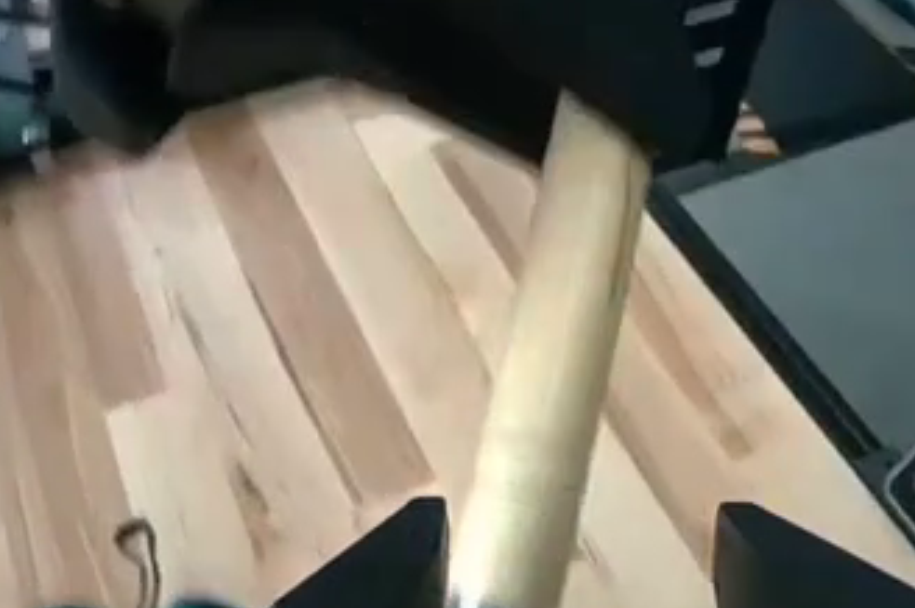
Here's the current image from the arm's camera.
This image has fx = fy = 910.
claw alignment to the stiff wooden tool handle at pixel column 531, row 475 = left by 6 mm / up by 2 mm
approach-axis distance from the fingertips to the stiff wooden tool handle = 19 mm
